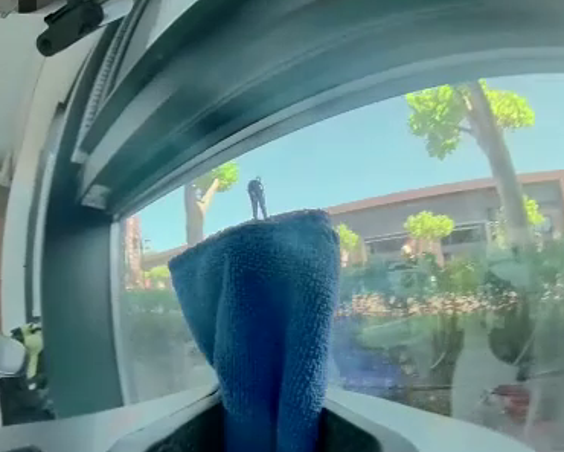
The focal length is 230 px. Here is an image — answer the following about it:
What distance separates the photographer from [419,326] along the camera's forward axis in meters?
0.165

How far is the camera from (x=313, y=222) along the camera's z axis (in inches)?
3.33

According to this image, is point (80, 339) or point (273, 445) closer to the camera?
point (273, 445)

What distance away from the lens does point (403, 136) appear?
190 mm

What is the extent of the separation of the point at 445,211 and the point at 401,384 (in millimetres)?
151

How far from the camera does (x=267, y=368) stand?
0.214 feet

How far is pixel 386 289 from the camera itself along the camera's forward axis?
0.183 meters

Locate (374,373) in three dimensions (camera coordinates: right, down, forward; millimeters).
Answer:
(85, 127, 171)

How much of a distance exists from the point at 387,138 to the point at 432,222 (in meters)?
0.081

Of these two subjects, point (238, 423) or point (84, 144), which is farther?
point (84, 144)

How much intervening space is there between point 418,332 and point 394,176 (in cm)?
13.3

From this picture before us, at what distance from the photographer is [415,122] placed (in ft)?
0.609

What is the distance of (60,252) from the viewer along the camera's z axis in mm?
278

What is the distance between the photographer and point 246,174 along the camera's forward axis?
26.0 cm

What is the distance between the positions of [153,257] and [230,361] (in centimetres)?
32.3

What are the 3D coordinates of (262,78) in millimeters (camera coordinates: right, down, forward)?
(-15, -129, 192)

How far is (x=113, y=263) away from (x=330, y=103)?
1.343 ft

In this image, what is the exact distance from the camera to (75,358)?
0.811 ft

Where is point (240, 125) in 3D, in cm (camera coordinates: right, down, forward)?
(-4.0, -9.8, 22.2)

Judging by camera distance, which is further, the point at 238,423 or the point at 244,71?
the point at 244,71

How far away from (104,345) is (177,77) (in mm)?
407

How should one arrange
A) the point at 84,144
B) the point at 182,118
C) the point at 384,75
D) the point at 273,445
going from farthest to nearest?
1. the point at 84,144
2. the point at 182,118
3. the point at 384,75
4. the point at 273,445

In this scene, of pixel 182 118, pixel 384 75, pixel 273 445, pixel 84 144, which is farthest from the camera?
pixel 84 144
